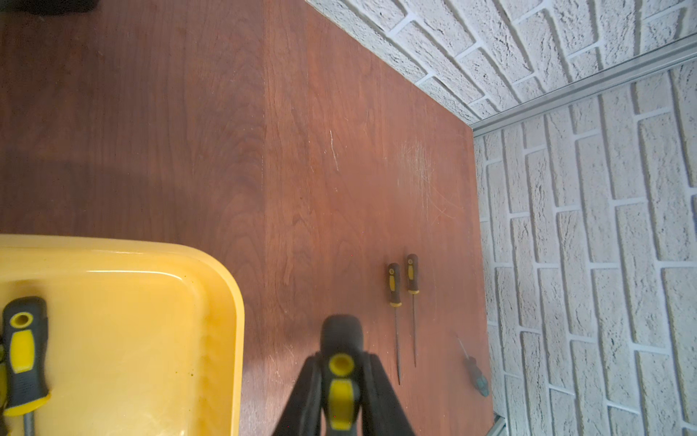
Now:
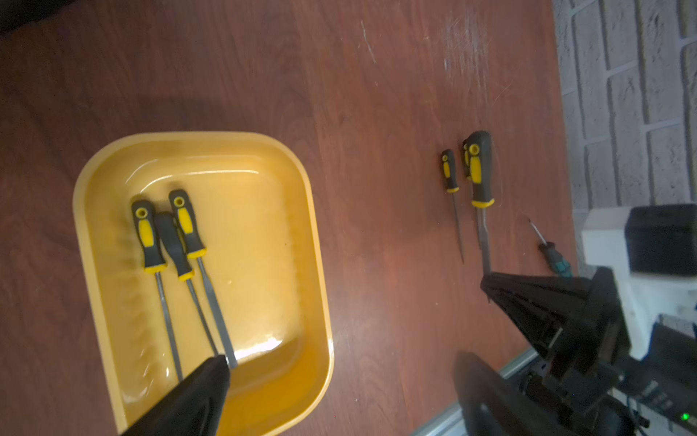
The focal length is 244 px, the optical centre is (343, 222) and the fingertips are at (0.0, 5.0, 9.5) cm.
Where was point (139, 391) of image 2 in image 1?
out of view
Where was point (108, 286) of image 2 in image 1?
out of view
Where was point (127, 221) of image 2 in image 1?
out of view
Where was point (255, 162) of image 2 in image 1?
[175, 265]
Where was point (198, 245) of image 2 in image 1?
[35, 392]
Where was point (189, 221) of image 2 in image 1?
[30, 351]
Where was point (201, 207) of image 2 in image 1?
[70, 321]
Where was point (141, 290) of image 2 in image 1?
out of view
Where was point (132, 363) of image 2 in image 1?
out of view
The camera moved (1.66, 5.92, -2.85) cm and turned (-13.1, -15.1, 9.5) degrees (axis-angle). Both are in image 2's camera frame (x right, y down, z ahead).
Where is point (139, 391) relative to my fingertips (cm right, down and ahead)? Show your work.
Same point in image 1: out of view, so can't triangulate
Depth ≈ 19.6 cm
Right of the camera ≈ -16.5 cm
Down from the camera ≈ 12.7 cm
Offset = (right, down, depth) − fingertips = (-16.5, 12.7, 19.6) − (0.0, 5.0, 9.5) = (-16.5, 7.7, 10.1) cm
Between the fingers? no
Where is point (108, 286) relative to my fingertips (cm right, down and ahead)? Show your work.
Same point in image 1: out of view, so can't triangulate
Depth ≈ 17.7 cm
Right of the camera ≈ -17.2 cm
Down from the camera ≈ 4.3 cm
Offset = (right, down, depth) − fingertips = (-17.2, 4.3, 17.7) − (0.0, 5.0, 9.5) = (-17.2, -0.7, 8.2) cm
Between the fingers? no
